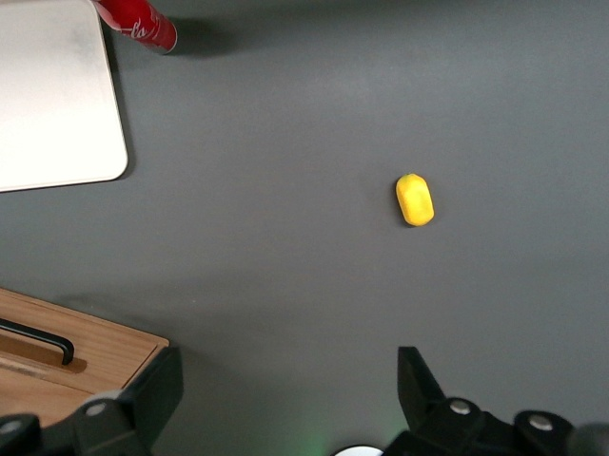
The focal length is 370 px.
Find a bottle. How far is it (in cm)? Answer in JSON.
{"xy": [137, 27], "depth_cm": 42.3}
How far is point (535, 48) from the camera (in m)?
0.538
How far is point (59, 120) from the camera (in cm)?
55.3
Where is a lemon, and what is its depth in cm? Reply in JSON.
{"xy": [414, 199], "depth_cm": 53.6}
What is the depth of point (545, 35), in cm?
53.5
